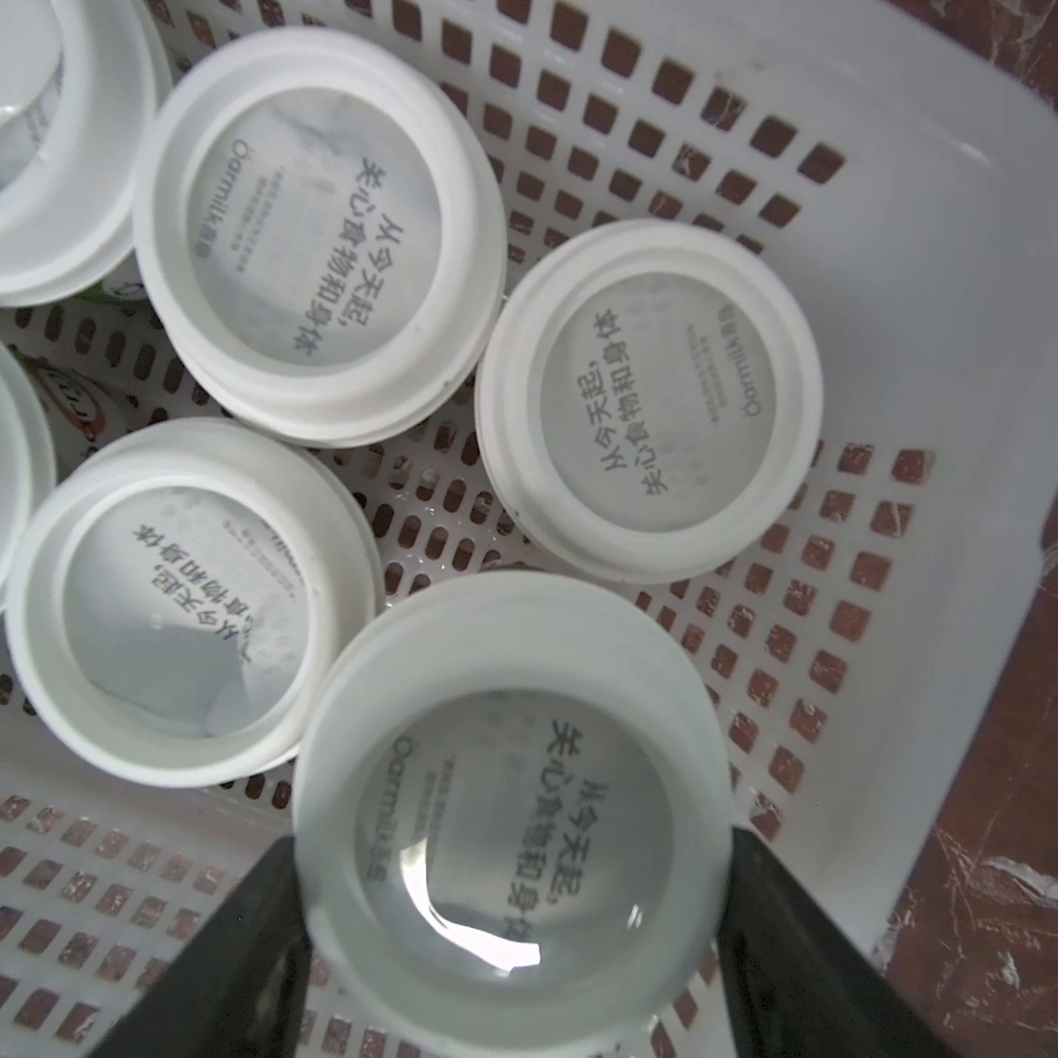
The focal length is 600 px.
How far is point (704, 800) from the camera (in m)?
0.08
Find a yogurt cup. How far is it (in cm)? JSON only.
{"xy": [196, 585], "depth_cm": 12.5}
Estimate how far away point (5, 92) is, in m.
0.11
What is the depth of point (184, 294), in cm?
11.2
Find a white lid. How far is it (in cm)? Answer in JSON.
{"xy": [319, 211], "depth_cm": 11.7}
